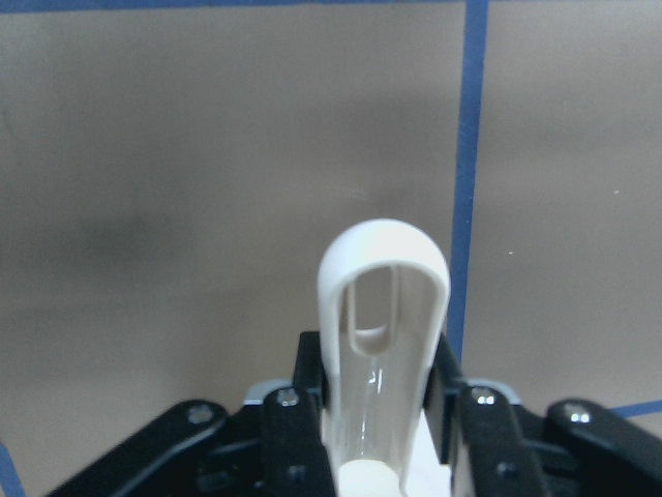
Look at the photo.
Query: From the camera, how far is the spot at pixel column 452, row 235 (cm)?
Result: Estimated at 22.7 cm.
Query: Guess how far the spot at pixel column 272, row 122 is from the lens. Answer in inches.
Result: Looks like 7.8 in.
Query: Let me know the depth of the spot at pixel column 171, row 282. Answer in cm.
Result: The camera is 21.4 cm from the spot at pixel column 171, row 282.
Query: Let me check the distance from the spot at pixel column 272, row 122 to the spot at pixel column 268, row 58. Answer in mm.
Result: Best guess: 25 mm.
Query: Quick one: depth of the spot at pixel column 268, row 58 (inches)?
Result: Roughly 7.5 in from the viewpoint.
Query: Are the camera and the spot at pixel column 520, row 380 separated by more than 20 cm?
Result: yes
